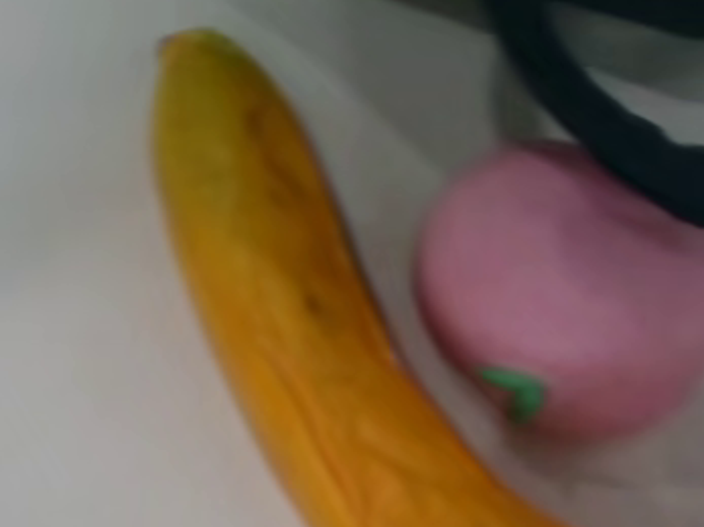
[request] Give a pixel on a pink peach, and its distance along the optical axis in cm.
[reply] [567, 288], 28 cm
[request] Find the depth of the spot at [244, 268]. (in cm) Round it.
[reply] 30
[request] Is there a yellow banana in this image?
[reply] yes
[request] I need to know: is the spot at [59, 7] over 78 cm from the camera?
[reply] no
